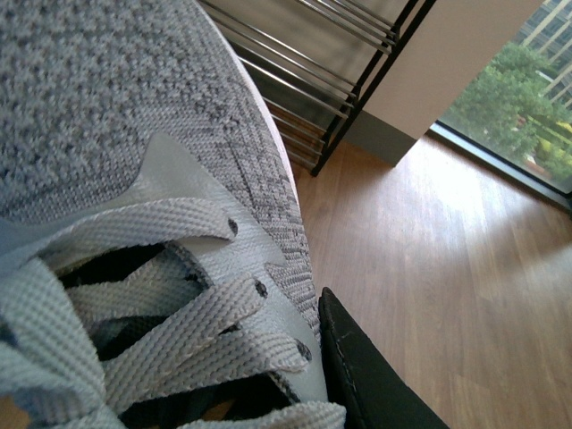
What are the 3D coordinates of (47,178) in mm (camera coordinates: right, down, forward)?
(-46, -8, 68)

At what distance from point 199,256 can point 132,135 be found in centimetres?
3.1

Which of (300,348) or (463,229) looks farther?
(463,229)

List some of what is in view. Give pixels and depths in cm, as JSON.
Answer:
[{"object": "laced grey shoe", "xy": [107, 99], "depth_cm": 7.6}]

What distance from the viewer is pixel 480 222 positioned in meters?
1.139

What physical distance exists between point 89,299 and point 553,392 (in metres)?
1.051

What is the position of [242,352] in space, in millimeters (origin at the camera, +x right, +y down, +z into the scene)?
(-8, 23, 62)

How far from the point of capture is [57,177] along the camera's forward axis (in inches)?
2.69

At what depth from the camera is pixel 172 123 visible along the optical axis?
8.3cm

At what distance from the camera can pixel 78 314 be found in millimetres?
65

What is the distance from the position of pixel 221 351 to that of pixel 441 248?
0.976m

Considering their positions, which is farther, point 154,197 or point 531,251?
point 531,251

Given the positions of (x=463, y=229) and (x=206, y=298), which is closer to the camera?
(x=206, y=298)

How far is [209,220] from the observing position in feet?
0.226

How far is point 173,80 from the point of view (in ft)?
0.281

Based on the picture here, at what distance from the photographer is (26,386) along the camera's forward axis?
50mm

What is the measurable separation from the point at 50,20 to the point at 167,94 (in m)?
0.028

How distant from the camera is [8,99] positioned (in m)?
0.070
